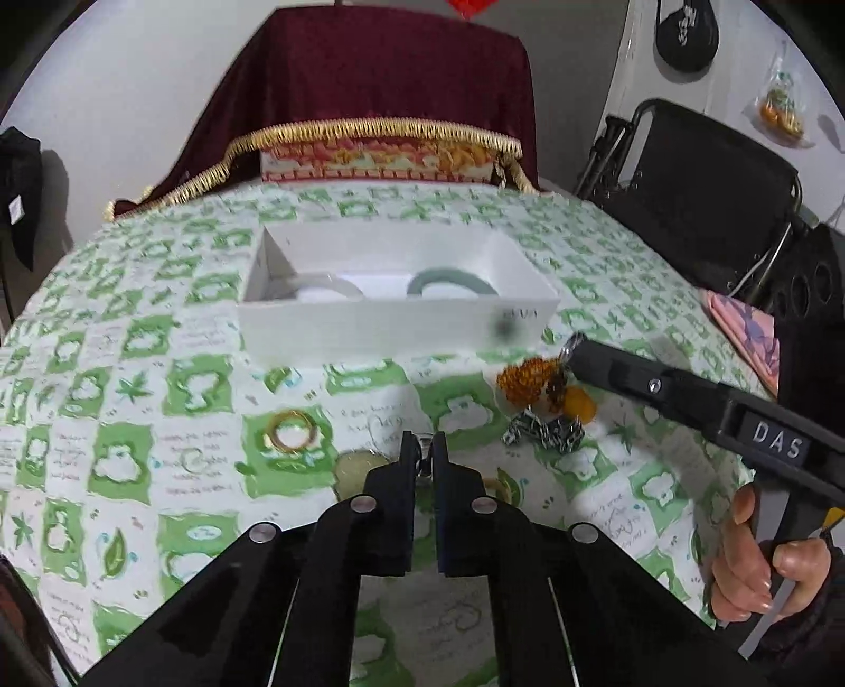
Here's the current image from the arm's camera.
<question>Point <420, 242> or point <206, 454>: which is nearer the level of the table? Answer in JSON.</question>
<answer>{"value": "point <206, 454>"}</answer>
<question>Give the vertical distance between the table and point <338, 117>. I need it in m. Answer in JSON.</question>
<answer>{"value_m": 0.097}</answer>
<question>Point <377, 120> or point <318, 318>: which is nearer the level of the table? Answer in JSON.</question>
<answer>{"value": "point <318, 318>"}</answer>
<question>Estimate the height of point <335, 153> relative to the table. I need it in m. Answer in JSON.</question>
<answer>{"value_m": 0.033}</answer>
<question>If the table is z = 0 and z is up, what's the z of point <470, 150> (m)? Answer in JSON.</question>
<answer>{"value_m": 0.060}</answer>
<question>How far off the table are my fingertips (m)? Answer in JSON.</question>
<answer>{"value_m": 0.020}</answer>
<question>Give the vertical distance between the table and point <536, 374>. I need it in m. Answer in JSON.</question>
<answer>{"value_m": 0.020}</answer>
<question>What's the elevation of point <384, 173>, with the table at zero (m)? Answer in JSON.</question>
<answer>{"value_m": 0.000}</answer>
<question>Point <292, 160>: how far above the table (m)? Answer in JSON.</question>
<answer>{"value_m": 0.024}</answer>
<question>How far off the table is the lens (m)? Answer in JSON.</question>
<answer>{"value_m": 0.137}</answer>
